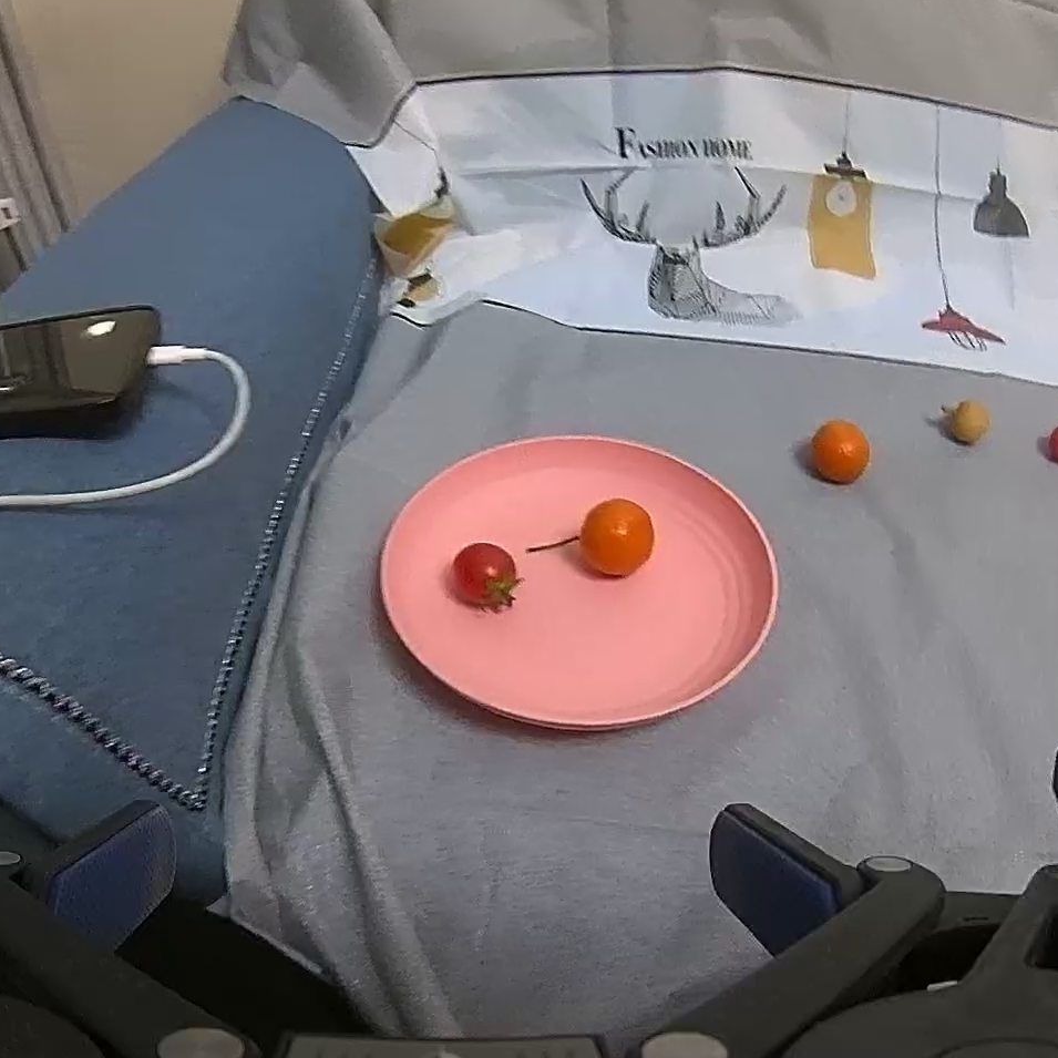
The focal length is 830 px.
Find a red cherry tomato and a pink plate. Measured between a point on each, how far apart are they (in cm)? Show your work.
Red cherry tomato: at (483, 572), depth ≈ 41.0 cm
Pink plate: at (701, 668), depth ≈ 38.2 cm
Gap in the image plane ≈ 11.4 cm
Depth gap = 41.0 − 38.2 = 2.8 cm
Distance = √(gap in the image plane² + depth gap²) = √(11.4² + 2.8²) = 11.7 cm
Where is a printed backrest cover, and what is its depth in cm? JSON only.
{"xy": [858, 203], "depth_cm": 61.5}
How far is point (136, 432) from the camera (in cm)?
31.7
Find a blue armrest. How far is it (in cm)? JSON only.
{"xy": [50, 603], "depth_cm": 26.5}
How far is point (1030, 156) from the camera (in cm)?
54.5
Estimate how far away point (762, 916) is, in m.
0.12
